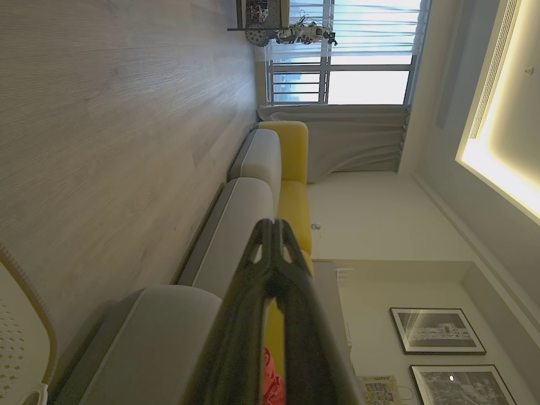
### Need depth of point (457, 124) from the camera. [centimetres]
Maybe 325.8 centimetres.

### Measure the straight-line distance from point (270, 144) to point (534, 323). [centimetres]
About 258.1 centimetres, straight-line.

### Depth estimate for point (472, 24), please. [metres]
Somewhere near 2.999 metres.

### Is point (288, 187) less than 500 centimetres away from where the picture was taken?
Yes.

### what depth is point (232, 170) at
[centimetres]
205.3 centimetres.

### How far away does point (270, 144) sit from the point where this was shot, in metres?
2.499 metres, roughly.

